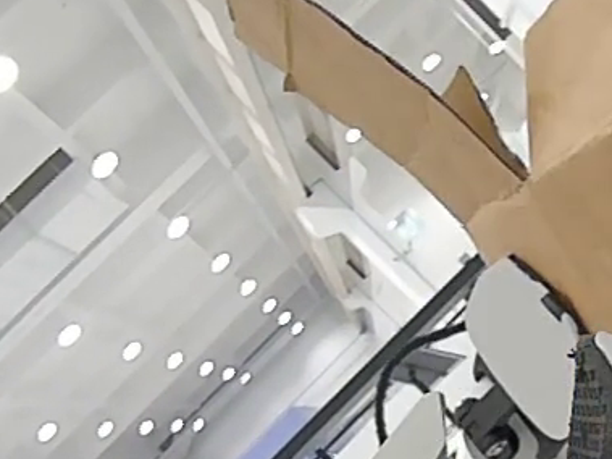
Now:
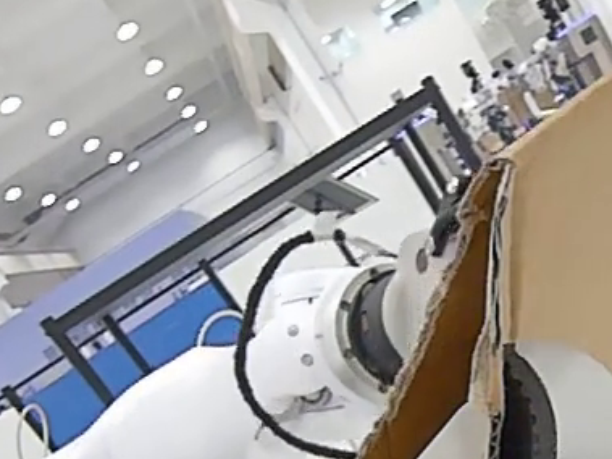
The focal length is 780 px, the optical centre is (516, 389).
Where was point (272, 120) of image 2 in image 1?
[359, 307]
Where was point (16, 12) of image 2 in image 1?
[127, 270]
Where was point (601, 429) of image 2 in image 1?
moved
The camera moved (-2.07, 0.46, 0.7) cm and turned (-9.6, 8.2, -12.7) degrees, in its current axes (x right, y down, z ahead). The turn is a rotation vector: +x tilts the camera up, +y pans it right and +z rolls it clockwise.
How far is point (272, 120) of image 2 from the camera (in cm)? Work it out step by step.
Match in image 1: (359, 307)
Lens distortion: small
With the camera's turn undone = (359, 307) rotated by (9.6, -8.2, 12.7) degrees = (270, 117)
Disparity in y = 117 - 120 = -3 px, too small to triangulate
Depth by eye: about 544.1 cm
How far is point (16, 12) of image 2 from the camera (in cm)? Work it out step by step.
Match in image 1: (127, 270)
Lens distortion: too large to triangulate
Depth by eye: about 489.9 cm
